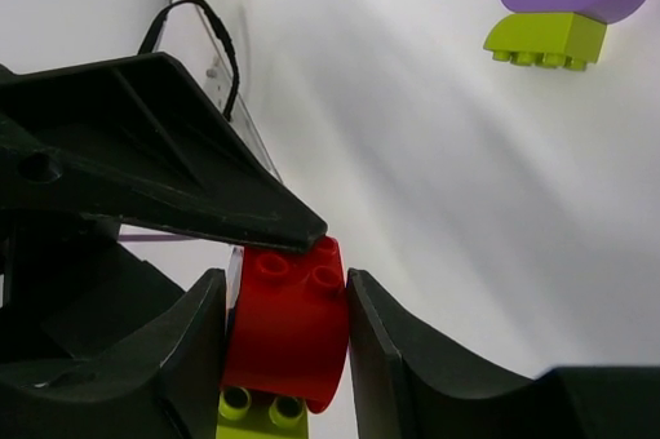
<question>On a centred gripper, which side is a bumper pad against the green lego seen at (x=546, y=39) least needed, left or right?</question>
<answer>Left.</answer>
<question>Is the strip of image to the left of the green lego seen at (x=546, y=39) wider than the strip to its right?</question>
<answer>Yes.</answer>
